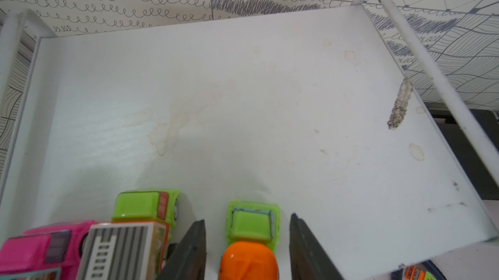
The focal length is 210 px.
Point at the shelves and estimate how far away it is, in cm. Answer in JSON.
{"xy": [244, 93], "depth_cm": 16.0}
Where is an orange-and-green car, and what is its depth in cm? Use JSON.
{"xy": [249, 268], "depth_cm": 8.2}
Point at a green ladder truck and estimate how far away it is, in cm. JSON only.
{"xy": [144, 206], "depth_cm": 9.9}
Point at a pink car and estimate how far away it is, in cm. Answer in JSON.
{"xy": [39, 246], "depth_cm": 9.0}
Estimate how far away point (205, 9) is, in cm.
35.5
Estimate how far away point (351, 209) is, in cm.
13.1
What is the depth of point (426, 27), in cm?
36.7
